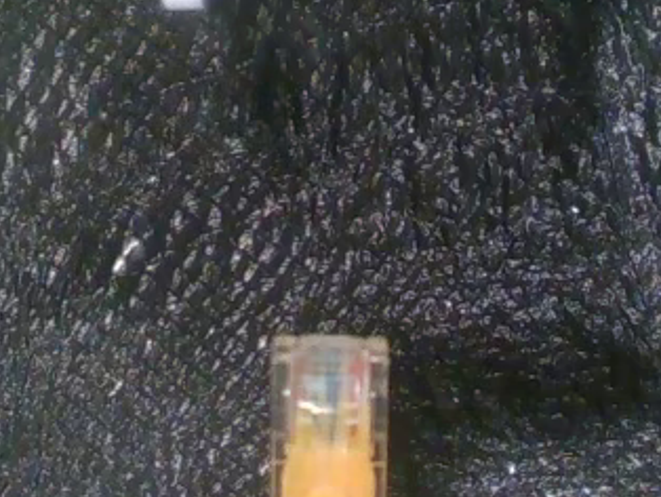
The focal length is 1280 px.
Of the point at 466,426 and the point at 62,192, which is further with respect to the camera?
the point at 62,192

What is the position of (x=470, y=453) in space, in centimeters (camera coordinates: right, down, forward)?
(5.0, 7.3, 45.4)

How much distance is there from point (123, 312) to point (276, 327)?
0.059 meters

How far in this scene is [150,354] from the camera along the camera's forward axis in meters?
0.478

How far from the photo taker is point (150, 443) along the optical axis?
0.470 m

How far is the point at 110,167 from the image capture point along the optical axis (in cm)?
49.6

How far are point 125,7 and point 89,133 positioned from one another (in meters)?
0.052

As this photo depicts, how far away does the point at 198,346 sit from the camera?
0.476 meters

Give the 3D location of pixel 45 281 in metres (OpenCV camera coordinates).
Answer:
(-0.109, 0.013, 0.491)

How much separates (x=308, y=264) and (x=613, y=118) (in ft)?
0.408

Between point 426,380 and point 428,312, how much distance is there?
25 mm

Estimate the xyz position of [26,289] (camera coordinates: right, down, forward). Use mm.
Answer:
(-116, 16, 491)

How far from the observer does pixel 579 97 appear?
47.8 centimetres

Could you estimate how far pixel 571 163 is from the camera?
1.554 ft

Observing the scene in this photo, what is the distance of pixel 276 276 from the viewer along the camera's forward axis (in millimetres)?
477

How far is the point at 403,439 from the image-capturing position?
0.458 m

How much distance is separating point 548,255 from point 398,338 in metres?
0.062

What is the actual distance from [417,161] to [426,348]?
0.232ft

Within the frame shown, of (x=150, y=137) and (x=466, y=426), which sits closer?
(x=466, y=426)

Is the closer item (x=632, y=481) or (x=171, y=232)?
(x=632, y=481)

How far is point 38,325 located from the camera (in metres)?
0.487
